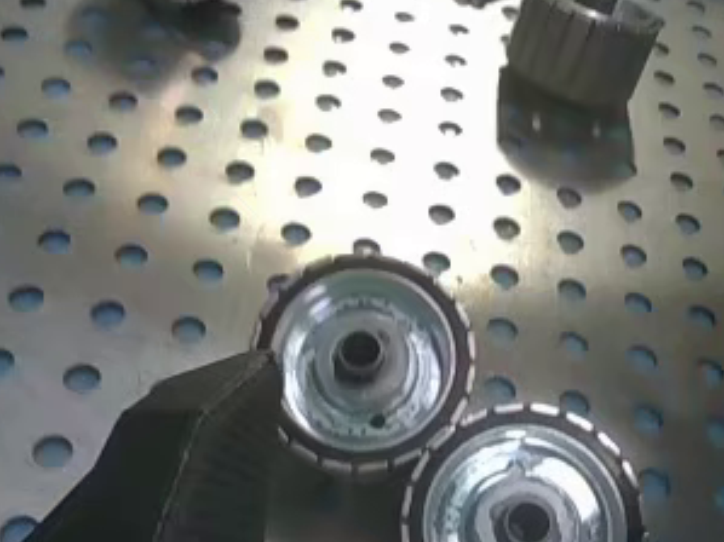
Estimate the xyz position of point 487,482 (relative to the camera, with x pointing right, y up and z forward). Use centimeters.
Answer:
(1.8, -3.1, 13.7)

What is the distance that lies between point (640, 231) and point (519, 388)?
5.9cm

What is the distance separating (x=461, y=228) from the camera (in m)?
0.207

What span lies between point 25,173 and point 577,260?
11.7cm

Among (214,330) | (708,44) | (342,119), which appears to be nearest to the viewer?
(214,330)

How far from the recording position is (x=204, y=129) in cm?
21.6

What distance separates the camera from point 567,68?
23.1 centimetres

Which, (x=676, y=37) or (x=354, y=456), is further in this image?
(x=676, y=37)

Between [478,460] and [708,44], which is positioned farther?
[708,44]

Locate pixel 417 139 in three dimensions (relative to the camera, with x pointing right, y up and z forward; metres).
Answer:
(0.013, 0.031, 0.225)

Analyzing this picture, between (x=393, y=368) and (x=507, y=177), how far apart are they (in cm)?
8.6

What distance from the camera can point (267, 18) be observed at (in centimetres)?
24.9

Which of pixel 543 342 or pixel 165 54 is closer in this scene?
pixel 543 342

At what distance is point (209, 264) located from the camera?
0.191m

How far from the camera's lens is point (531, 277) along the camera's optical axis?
7.87 inches

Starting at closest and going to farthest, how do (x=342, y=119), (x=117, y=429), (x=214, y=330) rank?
(x=117, y=429)
(x=214, y=330)
(x=342, y=119)

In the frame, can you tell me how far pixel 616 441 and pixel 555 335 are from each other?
0.086 ft

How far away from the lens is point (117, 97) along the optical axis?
0.220 meters

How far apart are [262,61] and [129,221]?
0.064 meters

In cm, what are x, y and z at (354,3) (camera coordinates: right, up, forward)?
(-0.2, 7.3, 26.1)

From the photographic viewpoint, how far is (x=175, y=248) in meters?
0.190

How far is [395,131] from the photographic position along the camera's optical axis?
0.226 metres
